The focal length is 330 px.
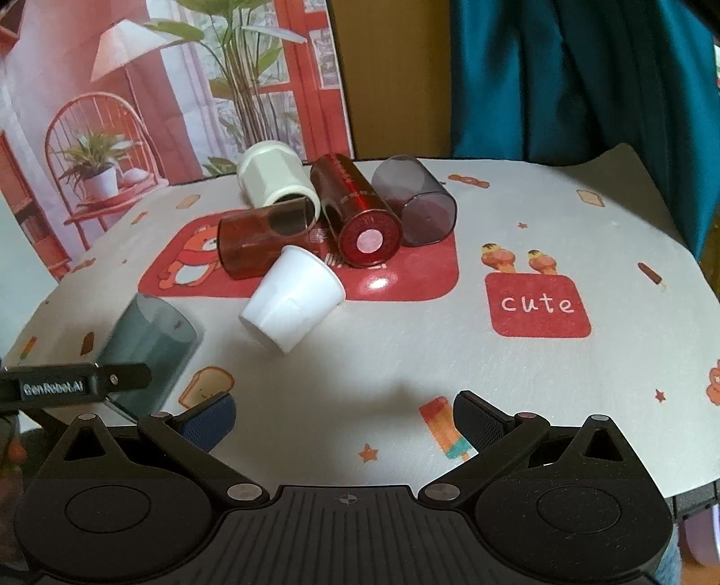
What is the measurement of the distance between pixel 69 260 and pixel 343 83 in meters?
1.086

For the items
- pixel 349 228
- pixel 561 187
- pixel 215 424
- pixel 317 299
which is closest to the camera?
pixel 215 424

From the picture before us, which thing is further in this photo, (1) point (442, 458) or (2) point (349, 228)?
(2) point (349, 228)

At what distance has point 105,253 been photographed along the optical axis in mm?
457

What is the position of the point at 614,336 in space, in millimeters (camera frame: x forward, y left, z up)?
(220, -227, -19)

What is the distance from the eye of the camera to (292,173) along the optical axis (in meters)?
0.346

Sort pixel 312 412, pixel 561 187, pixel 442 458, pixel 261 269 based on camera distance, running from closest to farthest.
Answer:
pixel 442 458 → pixel 312 412 → pixel 261 269 → pixel 561 187

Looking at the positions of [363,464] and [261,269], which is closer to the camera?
[363,464]

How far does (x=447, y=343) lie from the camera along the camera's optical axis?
0.248 meters

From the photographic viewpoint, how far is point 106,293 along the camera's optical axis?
372 mm

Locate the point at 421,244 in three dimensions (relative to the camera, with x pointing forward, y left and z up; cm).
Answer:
(33.0, -7.4, 7.0)

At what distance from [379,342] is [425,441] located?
8.8 cm

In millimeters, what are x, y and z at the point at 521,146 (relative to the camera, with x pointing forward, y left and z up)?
(454, -286, 278)

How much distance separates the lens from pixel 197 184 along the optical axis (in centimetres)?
57.5

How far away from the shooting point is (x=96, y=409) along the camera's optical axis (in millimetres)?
245

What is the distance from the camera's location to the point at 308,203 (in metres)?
0.314

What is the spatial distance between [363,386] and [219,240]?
188 mm

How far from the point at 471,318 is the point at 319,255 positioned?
0.168 meters

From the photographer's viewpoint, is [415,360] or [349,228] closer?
[415,360]

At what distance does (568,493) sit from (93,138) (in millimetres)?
1052

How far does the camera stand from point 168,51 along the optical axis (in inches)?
19.51

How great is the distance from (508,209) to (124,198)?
3.102 feet

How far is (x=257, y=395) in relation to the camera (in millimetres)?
241
